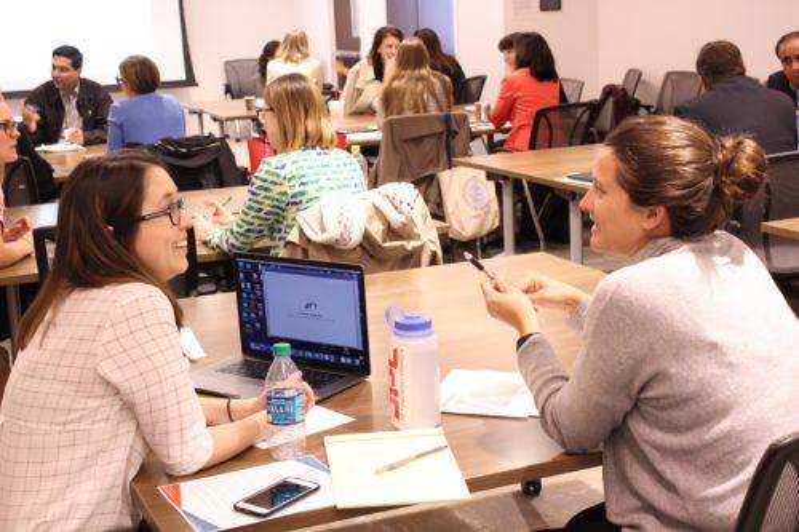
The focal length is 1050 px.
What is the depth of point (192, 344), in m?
2.428
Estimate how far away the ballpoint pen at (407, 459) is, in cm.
175.5
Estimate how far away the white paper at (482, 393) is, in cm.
203.5
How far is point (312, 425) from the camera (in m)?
1.963
